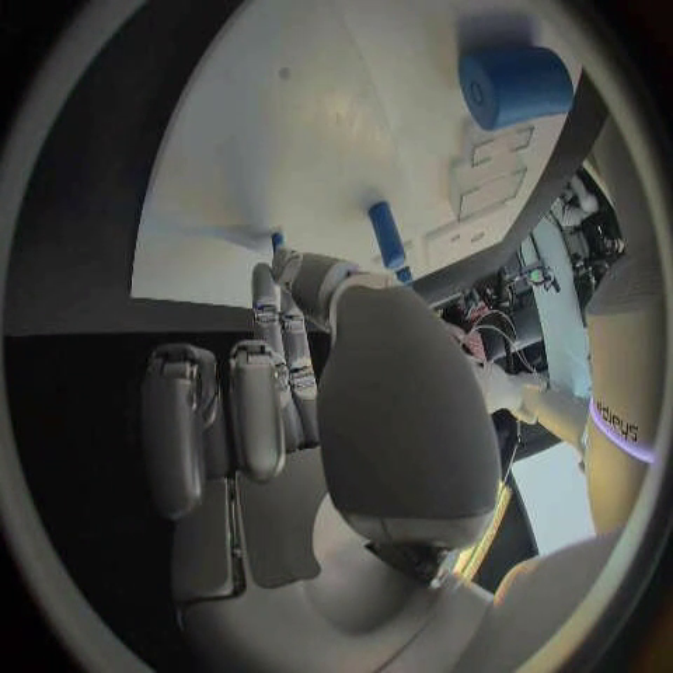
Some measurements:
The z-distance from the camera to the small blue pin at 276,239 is 11.6 cm.
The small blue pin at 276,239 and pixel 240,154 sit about 5.2 cm from each other.
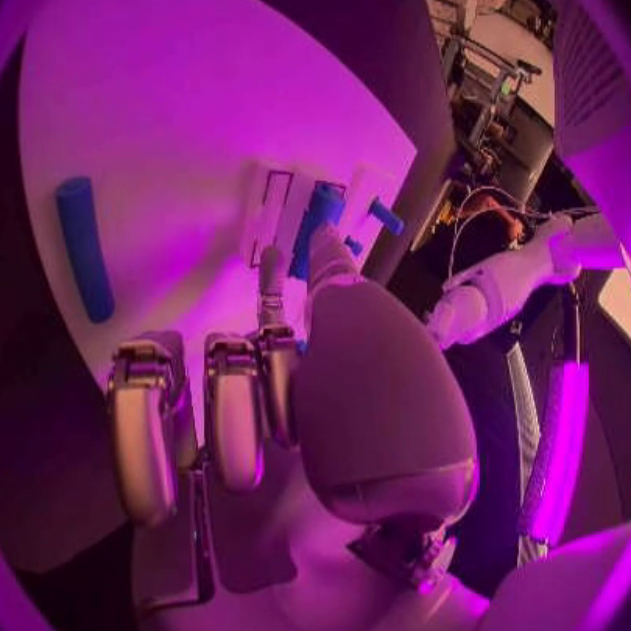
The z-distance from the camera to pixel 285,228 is 13.9 cm.
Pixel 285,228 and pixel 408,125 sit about 21.1 cm from each other.
